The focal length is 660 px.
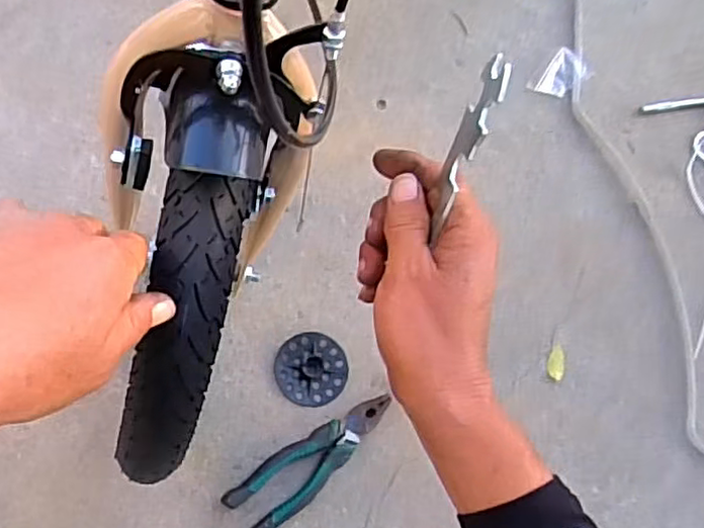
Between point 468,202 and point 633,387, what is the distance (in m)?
0.471

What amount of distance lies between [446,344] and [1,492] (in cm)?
48.3

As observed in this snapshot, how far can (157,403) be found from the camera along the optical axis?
0.367m

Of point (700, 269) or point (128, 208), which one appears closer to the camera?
point (128, 208)

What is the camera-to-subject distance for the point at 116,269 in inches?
10.56

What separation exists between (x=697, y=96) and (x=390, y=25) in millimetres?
361

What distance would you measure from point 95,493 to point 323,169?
1.362 feet

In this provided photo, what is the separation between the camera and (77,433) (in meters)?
0.599

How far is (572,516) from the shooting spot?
1.036 ft

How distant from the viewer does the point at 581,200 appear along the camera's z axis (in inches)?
30.27

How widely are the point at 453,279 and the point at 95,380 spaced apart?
0.572 ft

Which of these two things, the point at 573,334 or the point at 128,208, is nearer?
the point at 128,208

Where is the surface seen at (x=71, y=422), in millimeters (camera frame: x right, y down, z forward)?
(-273, 154, 600)

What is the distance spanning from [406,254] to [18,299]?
0.185m

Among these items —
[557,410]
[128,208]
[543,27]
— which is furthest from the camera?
[543,27]

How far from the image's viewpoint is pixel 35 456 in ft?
1.928

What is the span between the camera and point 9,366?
21.5cm

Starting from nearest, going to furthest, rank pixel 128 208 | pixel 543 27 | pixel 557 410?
pixel 128 208 < pixel 557 410 < pixel 543 27

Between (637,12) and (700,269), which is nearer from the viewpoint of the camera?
(700,269)

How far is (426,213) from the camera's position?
1.177 ft

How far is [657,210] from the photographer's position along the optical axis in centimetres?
78.7

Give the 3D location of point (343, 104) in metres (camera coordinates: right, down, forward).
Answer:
(-0.014, -0.175, 0.766)

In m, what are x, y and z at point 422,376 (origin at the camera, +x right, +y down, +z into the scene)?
(0.034, 0.057, 0.327)
